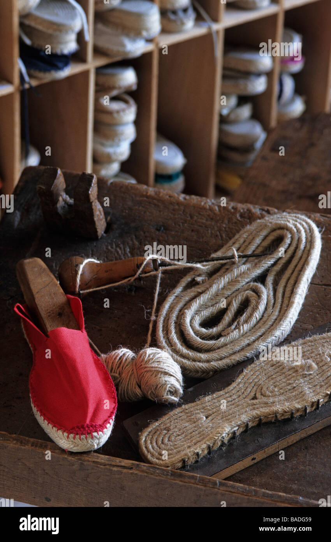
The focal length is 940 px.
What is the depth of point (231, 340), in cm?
108.0
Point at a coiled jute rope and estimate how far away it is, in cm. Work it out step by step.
Pixel: (241, 296)
Opposite edges: (175, 359), (316, 226)
Size in the image = sqrt((316 - 175)**2 + (359 - 226)**2) = 194 px
Actual size ~ 23.4 cm
Distance = focal length * actual size / size in the image = 940 * 23.4 / 194 = 113.4 cm
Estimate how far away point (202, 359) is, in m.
1.058
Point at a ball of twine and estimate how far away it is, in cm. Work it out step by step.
Pixel: (144, 375)
Opposite edges: (101, 358), (182, 387)
Size in the image = sqrt((182 - 101)**2 + (387 - 358)**2) = 86 px
Actual size ~ 9.3 cm
Distance = focal length * actual size / size in the image = 940 * 9.3 / 86 = 101.7 cm
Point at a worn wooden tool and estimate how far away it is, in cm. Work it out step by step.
Pixel: (113, 270)
Opposite edges: (58, 276), (264, 255)
Size in the image = sqrt((264 - 58)**2 + (276 - 255)**2) = 207 px
Actual size ~ 25.3 cm
Distance = focal length * actual size / size in the image = 940 * 25.3 / 207 = 114.9 cm
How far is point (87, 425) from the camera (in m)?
0.946
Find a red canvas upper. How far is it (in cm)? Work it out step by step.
Pixel: (69, 376)
Opposite edges: (25, 305), (92, 432)
Size in the image = sqrt((92 - 25)**2 + (432 - 305)**2) = 144 px
Actual size ~ 15.1 cm
Distance = focal length * actual size / size in the image = 940 * 15.1 / 144 = 98.6 cm
